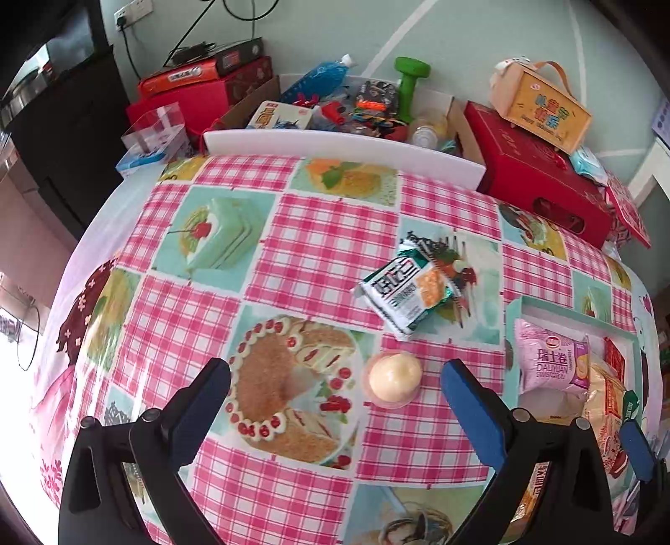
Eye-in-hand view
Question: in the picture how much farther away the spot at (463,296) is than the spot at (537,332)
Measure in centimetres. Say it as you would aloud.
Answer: Six centimetres

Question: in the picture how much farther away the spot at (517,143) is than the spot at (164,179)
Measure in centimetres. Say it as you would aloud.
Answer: Four centimetres

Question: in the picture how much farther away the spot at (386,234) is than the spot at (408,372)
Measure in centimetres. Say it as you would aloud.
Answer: Nine centimetres

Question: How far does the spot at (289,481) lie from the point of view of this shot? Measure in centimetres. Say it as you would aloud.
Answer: Fifteen centimetres

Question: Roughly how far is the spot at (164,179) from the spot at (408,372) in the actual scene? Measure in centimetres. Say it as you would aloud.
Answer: Thirty-seven centimetres

